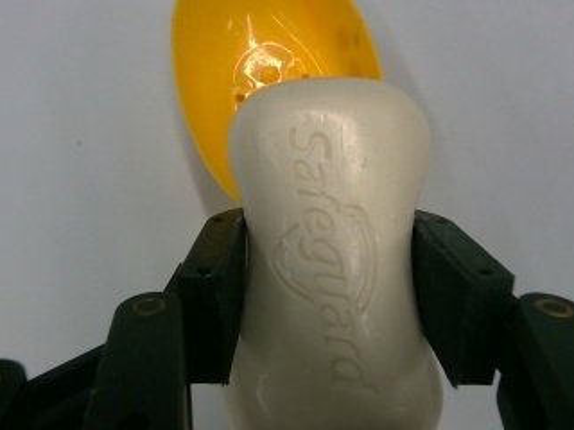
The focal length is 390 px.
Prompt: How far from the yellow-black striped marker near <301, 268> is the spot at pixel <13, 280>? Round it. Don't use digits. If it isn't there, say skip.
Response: skip

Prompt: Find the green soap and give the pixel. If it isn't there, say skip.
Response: skip

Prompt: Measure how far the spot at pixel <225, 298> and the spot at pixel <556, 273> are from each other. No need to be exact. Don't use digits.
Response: One hundred eighty-two millimetres.

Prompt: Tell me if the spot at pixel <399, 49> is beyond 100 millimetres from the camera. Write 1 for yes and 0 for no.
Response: 1

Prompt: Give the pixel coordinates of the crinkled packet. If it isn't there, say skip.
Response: skip

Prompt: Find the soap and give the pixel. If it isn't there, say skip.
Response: <330, 242>

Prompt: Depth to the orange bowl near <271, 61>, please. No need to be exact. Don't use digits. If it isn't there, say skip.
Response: One hundred fifty-seven millimetres.

